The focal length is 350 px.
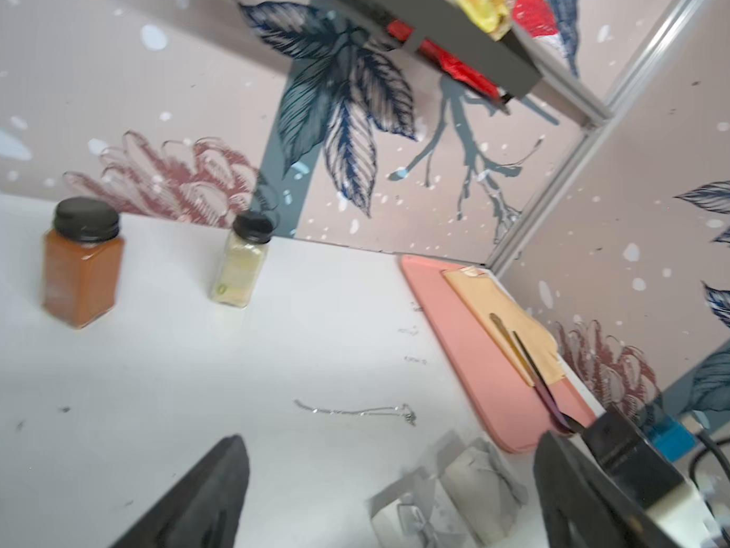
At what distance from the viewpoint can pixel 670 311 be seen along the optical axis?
0.63 meters

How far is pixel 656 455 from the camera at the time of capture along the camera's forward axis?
0.16 metres

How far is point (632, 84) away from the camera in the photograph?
683mm

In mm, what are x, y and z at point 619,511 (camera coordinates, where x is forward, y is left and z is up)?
(66, -48, -42)

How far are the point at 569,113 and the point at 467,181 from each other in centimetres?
25.8

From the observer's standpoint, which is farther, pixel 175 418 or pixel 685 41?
pixel 685 41

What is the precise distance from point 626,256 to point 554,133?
0.945 ft

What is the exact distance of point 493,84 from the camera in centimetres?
41.9

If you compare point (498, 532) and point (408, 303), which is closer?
point (498, 532)

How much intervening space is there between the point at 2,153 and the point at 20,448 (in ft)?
1.06

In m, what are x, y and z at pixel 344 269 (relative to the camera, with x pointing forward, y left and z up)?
(0.608, 0.033, 0.010)

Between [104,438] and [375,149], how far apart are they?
0.50 meters

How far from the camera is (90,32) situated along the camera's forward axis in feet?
1.24

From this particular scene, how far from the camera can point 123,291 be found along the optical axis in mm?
395

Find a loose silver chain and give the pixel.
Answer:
[357,410]

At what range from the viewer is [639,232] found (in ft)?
2.23

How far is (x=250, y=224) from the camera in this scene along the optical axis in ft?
1.30

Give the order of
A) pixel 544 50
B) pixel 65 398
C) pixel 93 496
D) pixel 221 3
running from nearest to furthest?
1. pixel 93 496
2. pixel 65 398
3. pixel 221 3
4. pixel 544 50
